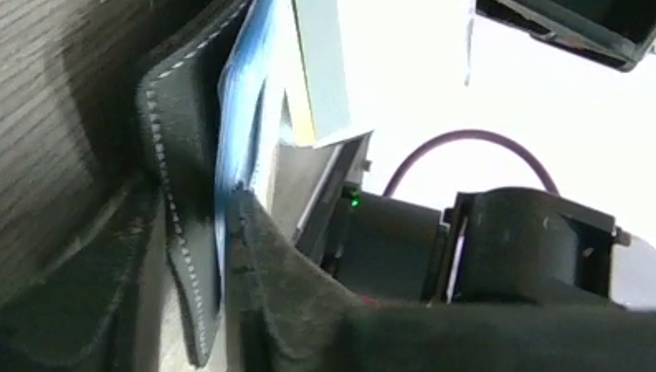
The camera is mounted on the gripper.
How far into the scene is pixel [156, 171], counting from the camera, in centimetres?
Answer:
13.4 centimetres
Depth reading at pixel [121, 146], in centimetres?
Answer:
14.3 centimetres
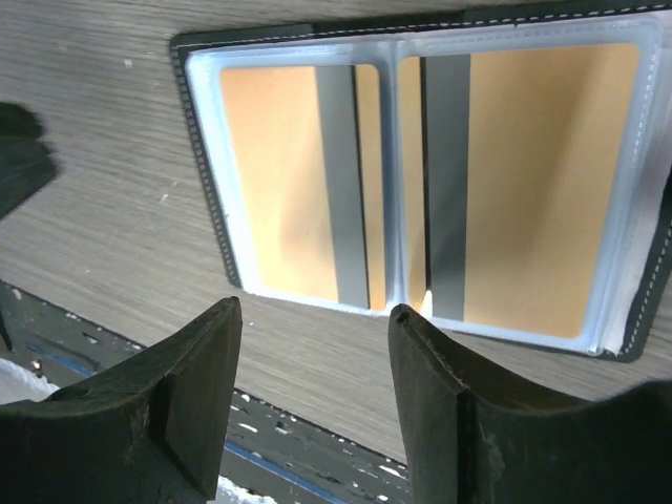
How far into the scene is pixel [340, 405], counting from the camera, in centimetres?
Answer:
22.7 centimetres
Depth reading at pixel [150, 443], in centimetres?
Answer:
7.0 centimetres
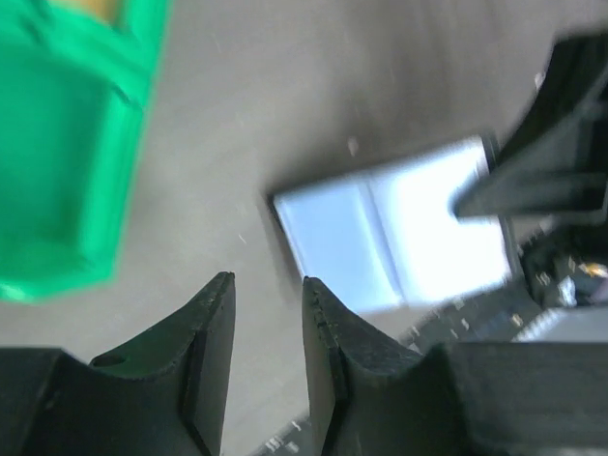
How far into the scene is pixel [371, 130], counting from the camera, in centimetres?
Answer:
35.2 centimetres
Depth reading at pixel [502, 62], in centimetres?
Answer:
40.7 centimetres
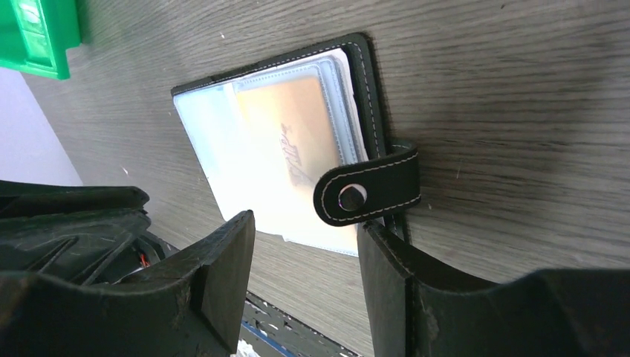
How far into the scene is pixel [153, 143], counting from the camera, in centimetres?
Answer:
29.4 centimetres
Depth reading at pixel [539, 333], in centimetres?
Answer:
3.7 centimetres
